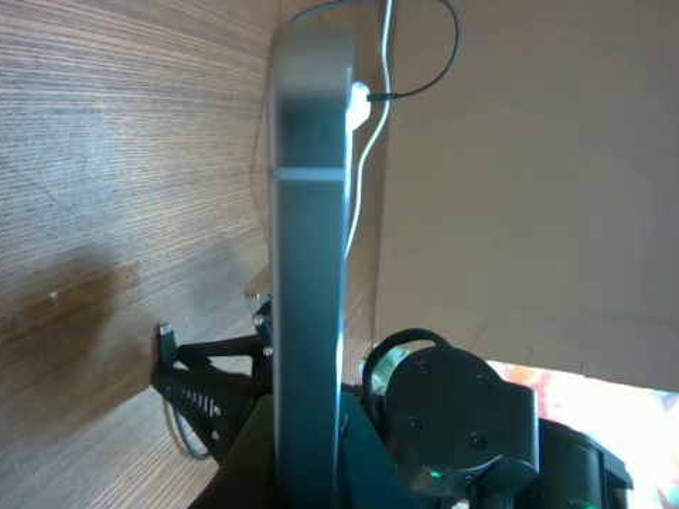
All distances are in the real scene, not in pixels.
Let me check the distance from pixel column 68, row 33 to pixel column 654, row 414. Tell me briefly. Straight line: 254.2 centimeters.
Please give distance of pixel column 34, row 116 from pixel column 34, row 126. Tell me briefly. ~0.4 centimeters
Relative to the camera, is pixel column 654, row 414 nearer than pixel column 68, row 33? no
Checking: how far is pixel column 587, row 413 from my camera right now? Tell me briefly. Maybe 218.2 centimeters.
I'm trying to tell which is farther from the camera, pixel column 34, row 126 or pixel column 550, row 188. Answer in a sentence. It would be pixel column 550, row 188.
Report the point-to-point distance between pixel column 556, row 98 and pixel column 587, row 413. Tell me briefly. About 184.4 centimeters apart.
